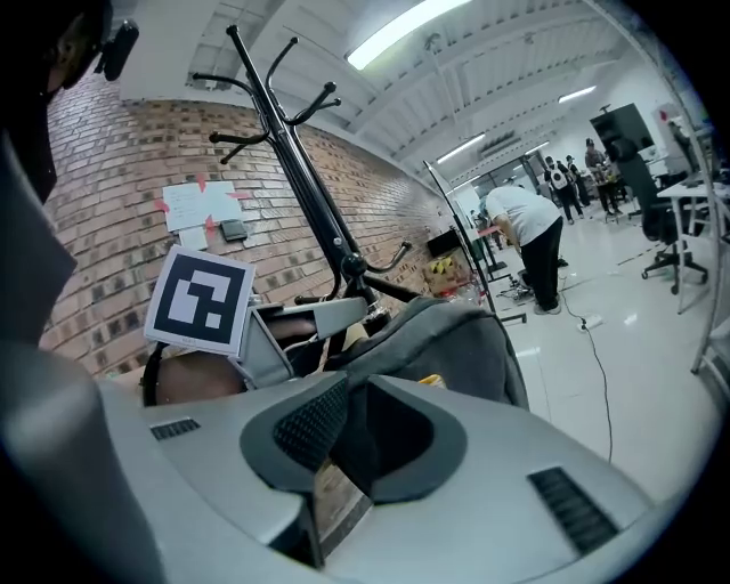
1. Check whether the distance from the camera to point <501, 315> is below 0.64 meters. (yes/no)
No
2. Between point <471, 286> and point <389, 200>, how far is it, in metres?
1.26 meters
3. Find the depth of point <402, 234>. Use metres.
1.62 meters
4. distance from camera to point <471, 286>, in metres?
1.64 meters
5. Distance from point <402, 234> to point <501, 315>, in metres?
1.29 meters
